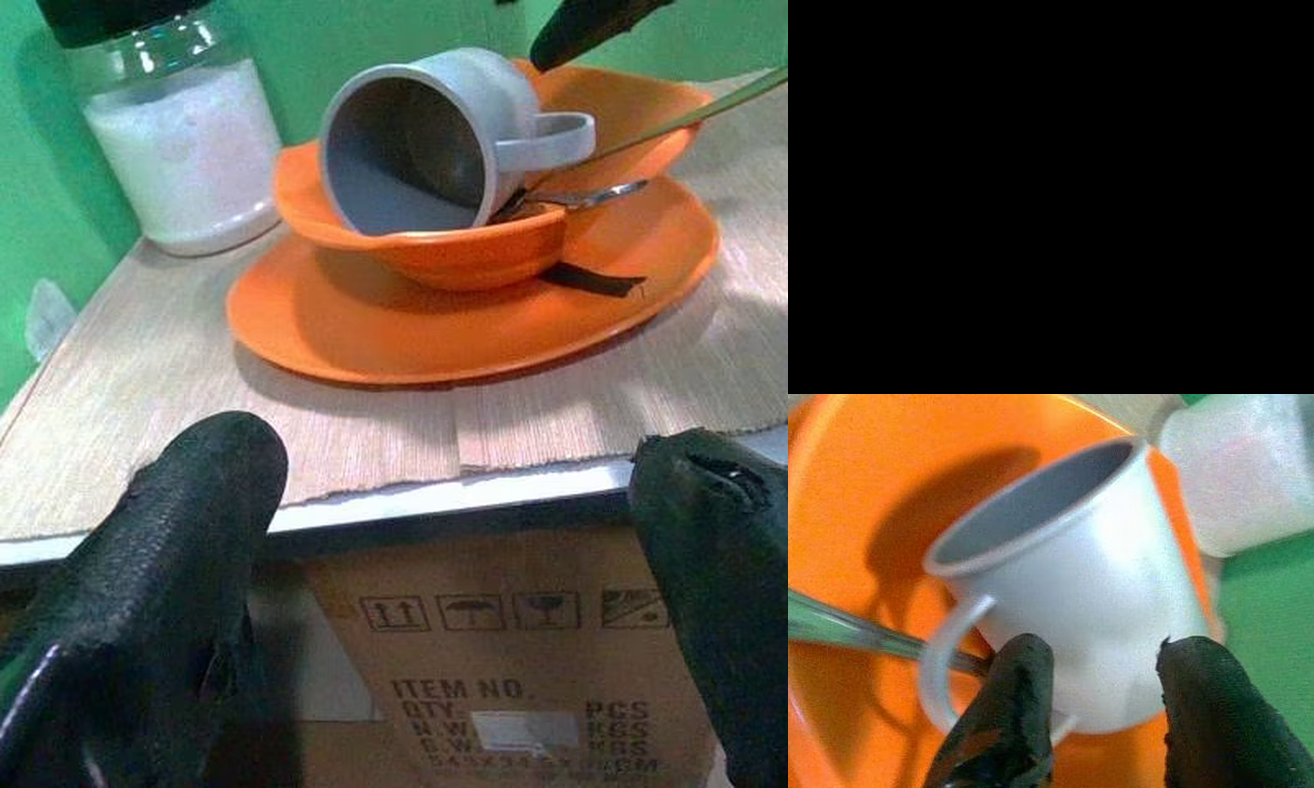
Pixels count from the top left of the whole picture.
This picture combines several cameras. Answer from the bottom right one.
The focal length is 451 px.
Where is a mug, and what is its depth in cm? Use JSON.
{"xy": [1077, 599], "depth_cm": 12.8}
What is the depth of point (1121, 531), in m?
0.127
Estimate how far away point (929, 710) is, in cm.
11.5
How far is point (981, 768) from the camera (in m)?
0.061
